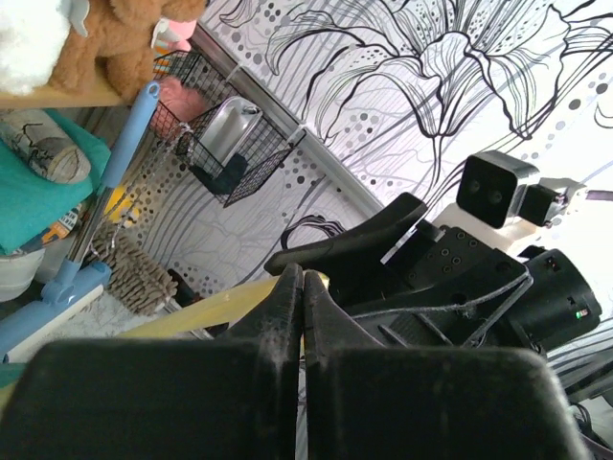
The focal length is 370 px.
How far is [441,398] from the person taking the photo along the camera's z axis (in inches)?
1.27

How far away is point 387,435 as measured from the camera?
0.030 m

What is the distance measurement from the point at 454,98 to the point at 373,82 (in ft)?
0.445

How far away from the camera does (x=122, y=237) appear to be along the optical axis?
0.749 meters

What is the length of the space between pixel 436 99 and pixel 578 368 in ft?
1.786

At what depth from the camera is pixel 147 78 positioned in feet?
1.571

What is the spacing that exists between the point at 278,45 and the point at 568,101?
1.567 ft

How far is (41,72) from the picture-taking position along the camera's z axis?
35.7 cm

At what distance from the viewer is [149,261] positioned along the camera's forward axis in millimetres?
752

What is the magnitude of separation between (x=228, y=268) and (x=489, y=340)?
695 mm

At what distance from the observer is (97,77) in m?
0.454

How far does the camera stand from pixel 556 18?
53.5cm

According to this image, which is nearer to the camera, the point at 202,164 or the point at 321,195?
the point at 202,164

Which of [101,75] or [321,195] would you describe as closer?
[101,75]

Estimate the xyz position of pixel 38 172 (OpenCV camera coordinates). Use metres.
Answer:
(-0.314, -0.074, 0.433)

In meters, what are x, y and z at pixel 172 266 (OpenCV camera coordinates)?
(-0.318, 0.074, 0.887)

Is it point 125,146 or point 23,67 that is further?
point 125,146
